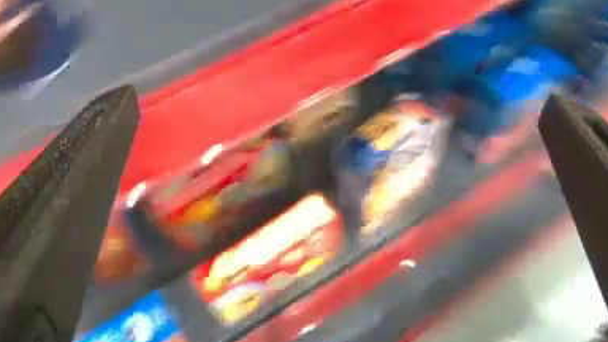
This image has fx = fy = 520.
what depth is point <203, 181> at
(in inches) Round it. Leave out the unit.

20

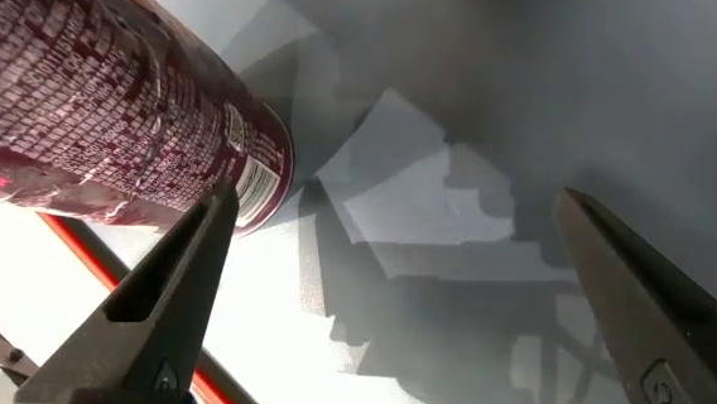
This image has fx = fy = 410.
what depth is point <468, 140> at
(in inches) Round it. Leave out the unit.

8

